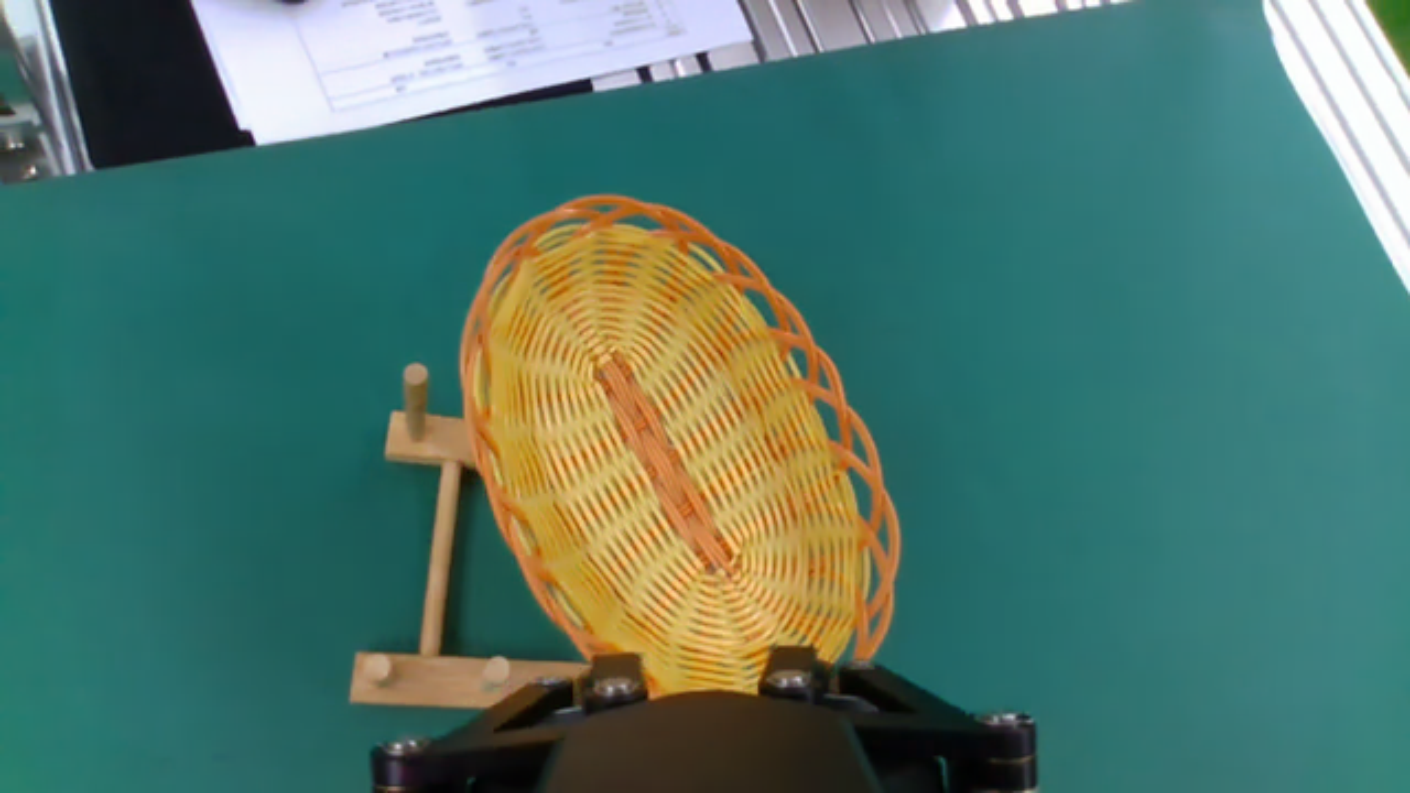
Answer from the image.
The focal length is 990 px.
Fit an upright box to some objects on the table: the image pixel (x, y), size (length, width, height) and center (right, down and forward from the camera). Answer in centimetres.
wooden rack: [426, 677], [15.3, 9.3, 4.2], [-13.4, 7.9, 46.4] cm

